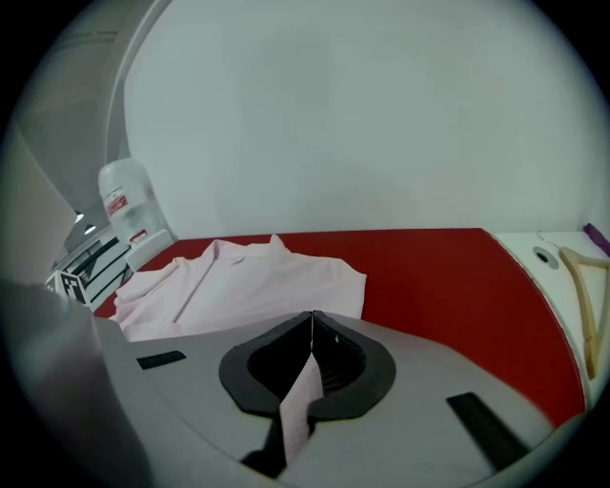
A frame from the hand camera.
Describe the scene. A pale pink shirt lies on a red surface in front of a plain white wall, with the gripper in the foreground. A clear container with a red and white label stands at the left, near a black and white box. On the right, a tan hanger-like object rests on a white surface near something purple.
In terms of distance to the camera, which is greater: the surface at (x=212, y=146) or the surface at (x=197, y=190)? The surface at (x=197, y=190).
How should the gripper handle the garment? Pinch the fabric gently by an edge and lift slowly so it doesn't bunch up or snag.
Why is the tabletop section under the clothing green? It isn't green; it's red.
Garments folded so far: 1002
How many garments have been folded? So far, 1002 garments have been folded.
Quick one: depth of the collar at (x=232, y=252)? Roughly 32.1 centimeters.
